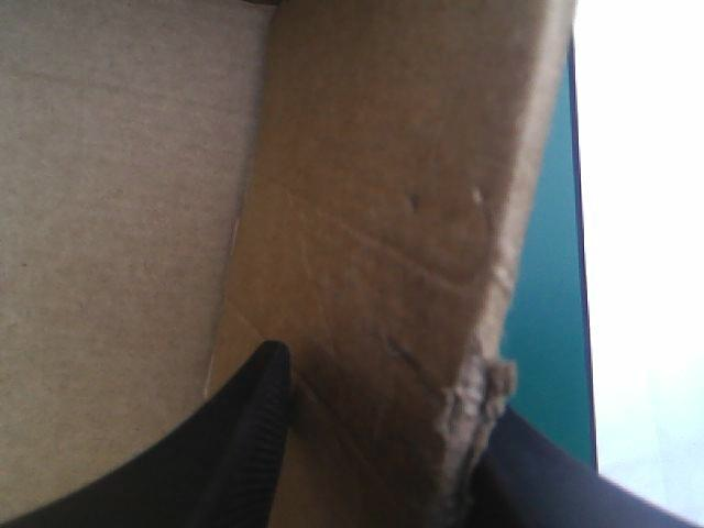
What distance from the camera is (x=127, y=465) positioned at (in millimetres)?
73

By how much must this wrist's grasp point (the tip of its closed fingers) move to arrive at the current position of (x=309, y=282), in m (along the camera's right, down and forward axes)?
(-0.011, -0.022, 0.002)

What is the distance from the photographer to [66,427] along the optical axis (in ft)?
0.56

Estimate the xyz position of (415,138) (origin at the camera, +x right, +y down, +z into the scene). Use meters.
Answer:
(0.011, -0.018, 0.097)

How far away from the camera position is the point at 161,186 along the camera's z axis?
16.2 centimetres

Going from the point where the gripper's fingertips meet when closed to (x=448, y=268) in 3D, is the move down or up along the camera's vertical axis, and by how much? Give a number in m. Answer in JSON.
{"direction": "up", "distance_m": 0.027}

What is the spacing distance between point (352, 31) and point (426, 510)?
9.4 centimetres

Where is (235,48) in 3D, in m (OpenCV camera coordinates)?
(-0.033, -0.055, 0.158)

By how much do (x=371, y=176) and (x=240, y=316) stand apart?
70 mm

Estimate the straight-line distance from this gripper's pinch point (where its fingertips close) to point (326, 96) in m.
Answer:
0.07

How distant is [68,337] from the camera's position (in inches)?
6.50

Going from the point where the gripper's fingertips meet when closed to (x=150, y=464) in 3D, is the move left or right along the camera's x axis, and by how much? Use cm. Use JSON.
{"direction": "left", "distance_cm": 2.8}

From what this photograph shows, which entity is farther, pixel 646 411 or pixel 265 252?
pixel 646 411

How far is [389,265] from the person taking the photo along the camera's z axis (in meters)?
0.10

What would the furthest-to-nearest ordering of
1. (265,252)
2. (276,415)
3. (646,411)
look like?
(646,411) > (265,252) > (276,415)

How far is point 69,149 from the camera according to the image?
0.16m

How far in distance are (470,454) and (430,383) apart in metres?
0.01

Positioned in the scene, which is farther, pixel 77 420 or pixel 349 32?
pixel 77 420

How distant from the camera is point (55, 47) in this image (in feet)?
0.50

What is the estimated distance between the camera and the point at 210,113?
0.16 m

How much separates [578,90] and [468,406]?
0.440 feet

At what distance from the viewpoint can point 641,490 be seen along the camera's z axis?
0.22m

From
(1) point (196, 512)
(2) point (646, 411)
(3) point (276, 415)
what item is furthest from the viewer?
(2) point (646, 411)

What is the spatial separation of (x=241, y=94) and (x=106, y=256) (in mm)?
63

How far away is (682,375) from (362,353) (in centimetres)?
16.4

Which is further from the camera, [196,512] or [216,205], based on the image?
[216,205]

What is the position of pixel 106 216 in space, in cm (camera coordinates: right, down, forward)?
(-7.2, -0.7, 16.1)
